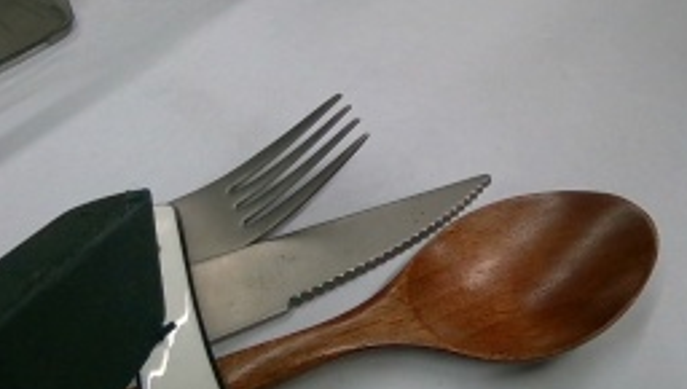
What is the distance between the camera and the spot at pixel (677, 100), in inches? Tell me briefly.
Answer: Maybe 7.9 inches.
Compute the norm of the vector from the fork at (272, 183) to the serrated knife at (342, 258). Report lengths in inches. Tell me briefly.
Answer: ~1.3 inches
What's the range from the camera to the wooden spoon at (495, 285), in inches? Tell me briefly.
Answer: The camera is 5.4 inches from the wooden spoon at (495, 285).
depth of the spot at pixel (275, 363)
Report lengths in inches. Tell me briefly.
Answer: The depth is 4.8 inches.
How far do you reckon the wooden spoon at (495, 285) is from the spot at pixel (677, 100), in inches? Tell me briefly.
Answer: Around 4.8 inches.
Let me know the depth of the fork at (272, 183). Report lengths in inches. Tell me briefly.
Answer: Its depth is about 6.5 inches.
